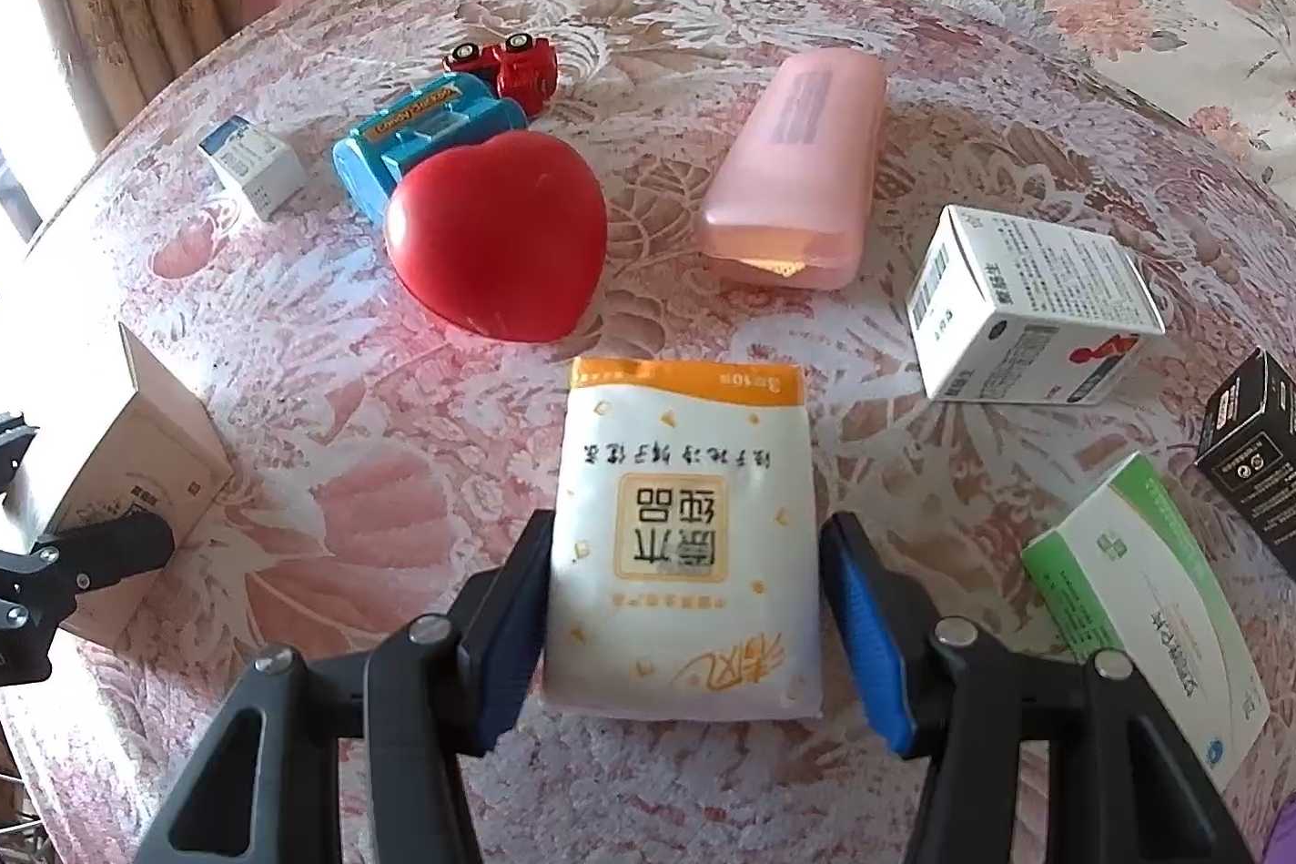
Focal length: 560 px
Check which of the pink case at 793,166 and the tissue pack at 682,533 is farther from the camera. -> pink case
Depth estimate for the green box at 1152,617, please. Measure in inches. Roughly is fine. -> 4
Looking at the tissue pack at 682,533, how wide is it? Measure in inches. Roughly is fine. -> 2
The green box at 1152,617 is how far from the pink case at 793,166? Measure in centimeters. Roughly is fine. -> 16
